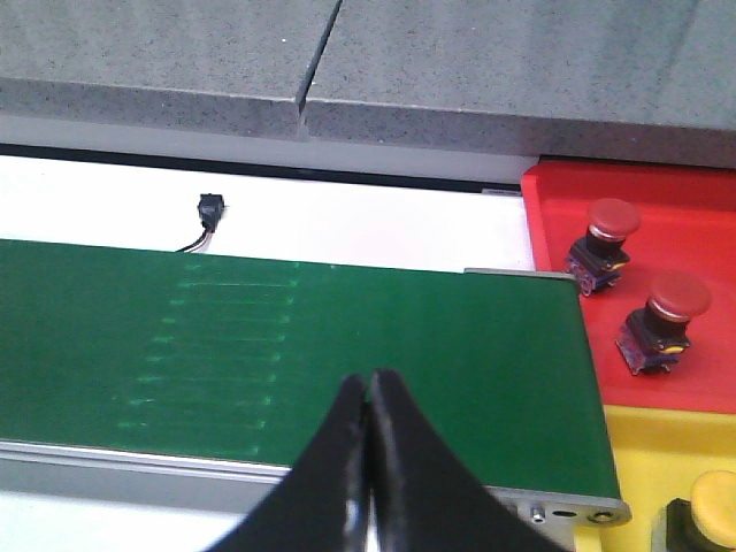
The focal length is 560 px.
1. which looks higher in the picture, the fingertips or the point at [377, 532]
The fingertips
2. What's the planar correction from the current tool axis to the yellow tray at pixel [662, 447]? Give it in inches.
Right 7.5 in, down 6.8 in
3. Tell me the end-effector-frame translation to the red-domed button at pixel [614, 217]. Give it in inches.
Right 7.0 in, down 1.8 in, forward 12.1 in
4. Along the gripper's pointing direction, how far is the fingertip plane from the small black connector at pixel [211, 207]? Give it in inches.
16.0 in
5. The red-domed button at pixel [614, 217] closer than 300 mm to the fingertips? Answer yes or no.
No
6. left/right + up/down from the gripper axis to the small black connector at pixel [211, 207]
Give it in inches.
Left 5.8 in, down 2.5 in
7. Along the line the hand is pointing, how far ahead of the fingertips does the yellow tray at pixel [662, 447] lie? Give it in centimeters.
21.0 cm
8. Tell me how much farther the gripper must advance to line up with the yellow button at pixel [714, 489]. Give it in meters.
0.130 m
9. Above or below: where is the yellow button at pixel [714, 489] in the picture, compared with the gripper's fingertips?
Below
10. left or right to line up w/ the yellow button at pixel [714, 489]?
Right
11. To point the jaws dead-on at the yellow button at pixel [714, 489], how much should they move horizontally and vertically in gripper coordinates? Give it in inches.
Right 6.7 in, down 5.3 in
